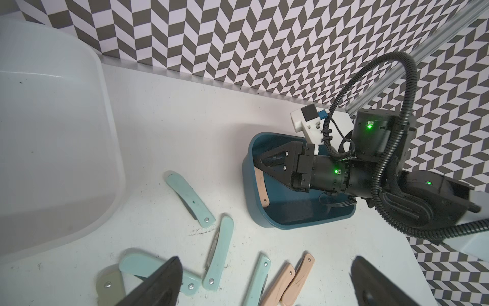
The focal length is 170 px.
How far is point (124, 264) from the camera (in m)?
0.201
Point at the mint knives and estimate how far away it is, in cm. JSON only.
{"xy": [188, 199], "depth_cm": 26.2}
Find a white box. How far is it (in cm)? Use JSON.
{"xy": [66, 118], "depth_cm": 22.9}
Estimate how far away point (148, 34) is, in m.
0.297
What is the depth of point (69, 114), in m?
0.232
